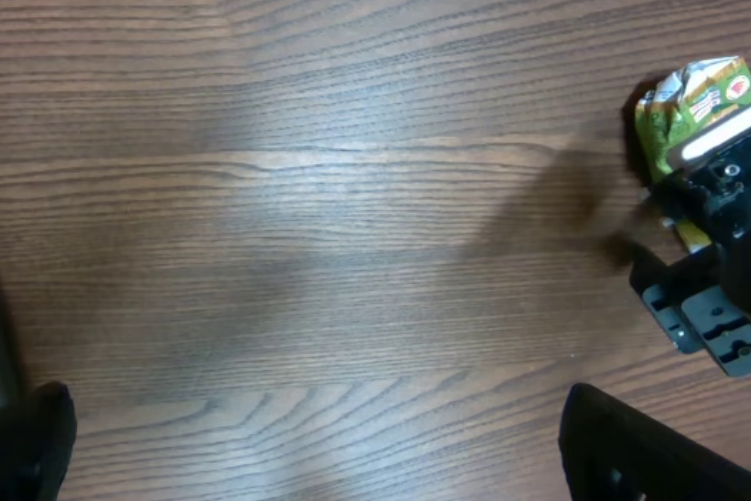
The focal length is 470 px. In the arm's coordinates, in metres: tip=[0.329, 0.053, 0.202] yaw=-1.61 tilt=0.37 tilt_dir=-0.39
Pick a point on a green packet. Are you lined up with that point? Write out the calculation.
Green packet: pixel (706, 89)
Spot straight below the gripper: (268, 261)
Offset right in the image: about 0.268 m
Offset up in the image: about 0.111 m
Image right, in the arm's axes = (cos(yaw), sin(yaw)) = (cos(-1.61), sin(-1.61)) = (-0.039, -0.999)
Image up, in the arm's axes = (-sin(yaw), cos(yaw)) = (0.999, -0.039)
Move = offset right * image right + offset up * image up = 0.268 * (-0.039, -0.999) + 0.111 * (0.999, -0.039) = (0.100, -0.272) m
Target = tip + move = (0.329, 0.053) + (0.100, -0.272) = (0.429, -0.219) m
Distance to move = sqrt(0.100^2 + (-0.272)^2) = 0.290 m
Lined up (within 0.02 m)? 0.290 >= 0.02, so no
